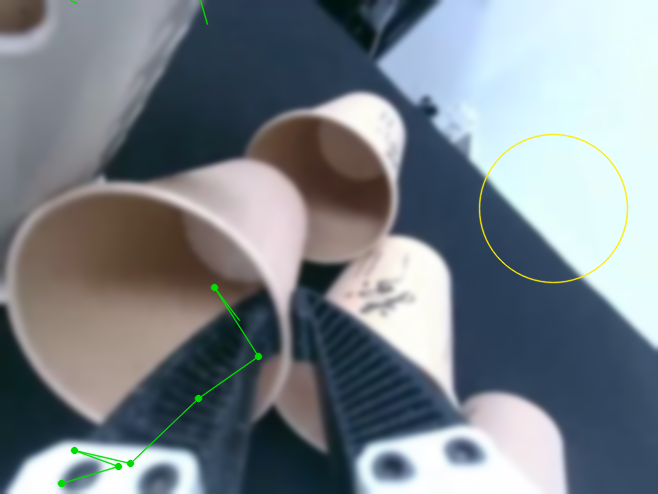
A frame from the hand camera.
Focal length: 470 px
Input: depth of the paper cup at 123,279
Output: Approximately 16.6 centimeters
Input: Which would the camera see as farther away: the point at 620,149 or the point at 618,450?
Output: The point at 620,149
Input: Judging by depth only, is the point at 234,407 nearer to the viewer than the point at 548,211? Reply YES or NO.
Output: YES
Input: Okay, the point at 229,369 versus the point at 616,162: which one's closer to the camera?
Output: The point at 229,369
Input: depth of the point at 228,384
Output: Approximately 9.9 centimeters
